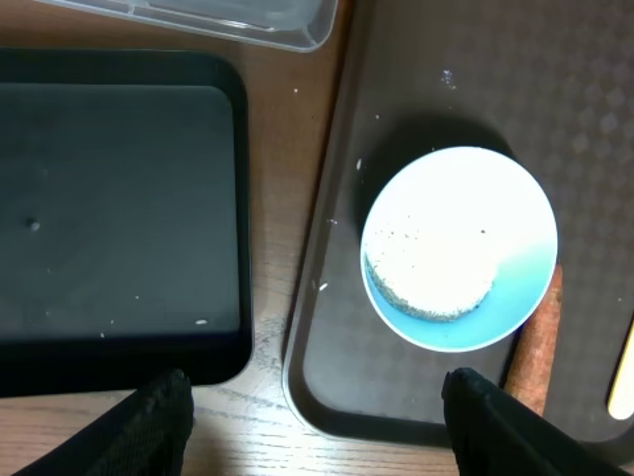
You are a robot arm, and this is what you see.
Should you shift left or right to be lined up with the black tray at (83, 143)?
Horizontally, the black tray at (83, 143) is offset from the gripper to the left.
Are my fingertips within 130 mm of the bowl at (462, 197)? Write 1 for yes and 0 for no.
0
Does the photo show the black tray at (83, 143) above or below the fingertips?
The black tray at (83, 143) appears above the fingertips in the photo.
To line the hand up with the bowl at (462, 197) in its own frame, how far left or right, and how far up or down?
The sideways and vertical offset from the gripper's axis to the bowl at (462, 197) is 98 mm to the right and 28 mm down.
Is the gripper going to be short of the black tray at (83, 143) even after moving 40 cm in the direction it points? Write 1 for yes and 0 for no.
0
